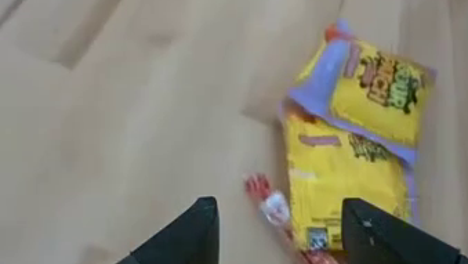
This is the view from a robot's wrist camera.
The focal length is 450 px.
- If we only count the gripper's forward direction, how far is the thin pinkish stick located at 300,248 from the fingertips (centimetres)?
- 7.5 centimetres
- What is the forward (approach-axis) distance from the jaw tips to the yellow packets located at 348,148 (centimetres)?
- 12.1 centimetres
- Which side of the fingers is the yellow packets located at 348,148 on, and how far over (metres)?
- right: 0.045 metres
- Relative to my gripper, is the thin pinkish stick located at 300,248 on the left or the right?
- right
